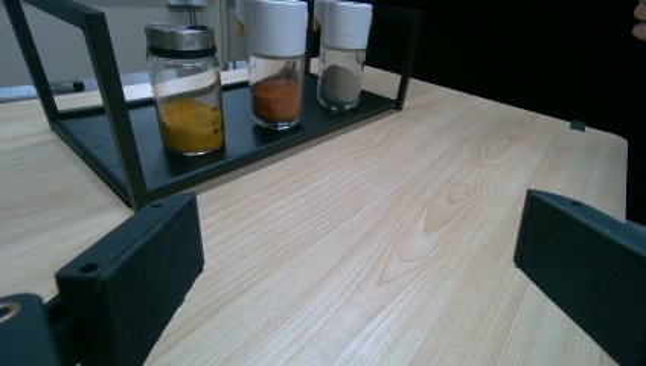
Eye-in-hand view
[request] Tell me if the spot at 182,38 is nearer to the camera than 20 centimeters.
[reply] no
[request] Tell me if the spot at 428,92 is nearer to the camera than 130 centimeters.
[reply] yes
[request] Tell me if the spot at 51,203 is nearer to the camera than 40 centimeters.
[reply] yes
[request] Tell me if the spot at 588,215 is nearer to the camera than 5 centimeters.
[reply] no
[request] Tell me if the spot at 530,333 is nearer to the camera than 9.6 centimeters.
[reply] no
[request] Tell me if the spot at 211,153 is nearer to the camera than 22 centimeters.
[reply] no
